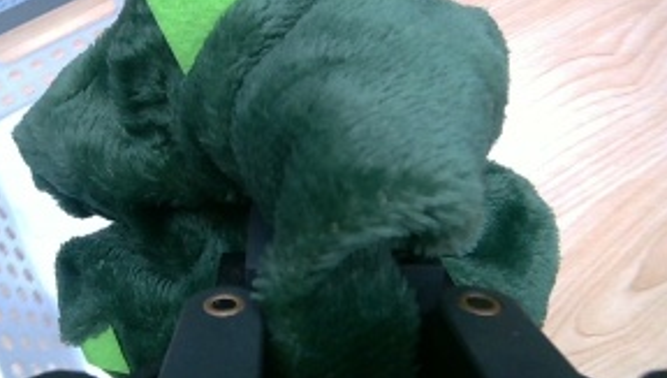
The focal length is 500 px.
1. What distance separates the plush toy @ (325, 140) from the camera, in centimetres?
Around 6.3cm.
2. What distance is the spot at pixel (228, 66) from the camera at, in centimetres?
Around 7.7cm.
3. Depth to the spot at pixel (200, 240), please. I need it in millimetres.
Around 100mm.
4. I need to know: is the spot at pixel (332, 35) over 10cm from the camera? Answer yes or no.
No.
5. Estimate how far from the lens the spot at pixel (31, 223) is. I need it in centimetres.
Around 28.1cm.
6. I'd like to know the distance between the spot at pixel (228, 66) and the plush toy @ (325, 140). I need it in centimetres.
Around 2.5cm.
